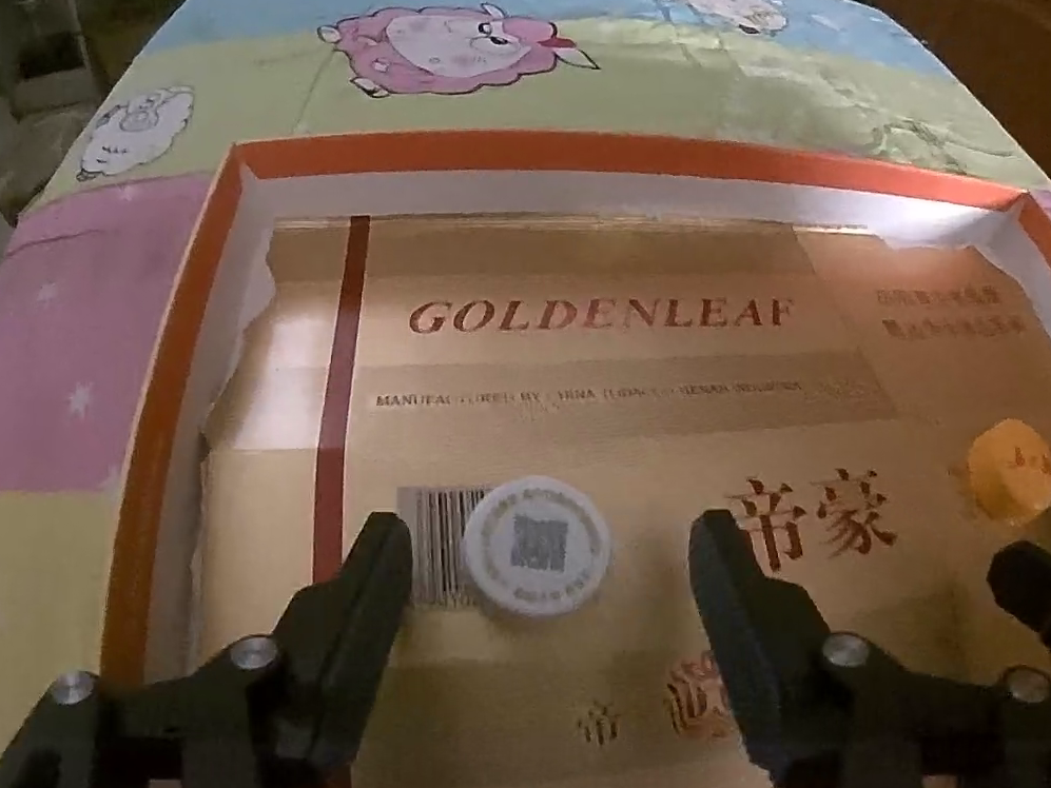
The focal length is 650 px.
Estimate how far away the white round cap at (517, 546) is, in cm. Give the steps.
Physical span ≈ 2.9 cm
Edges: (463, 546), (610, 546)
Span in the image = 610 - 463 = 147 px
Distance from the camera = focal length * physical span / span in the image = 650 * 2.9 / 147 = 12.8 cm
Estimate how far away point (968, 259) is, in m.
0.221
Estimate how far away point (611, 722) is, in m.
0.115
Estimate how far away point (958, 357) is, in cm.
18.7
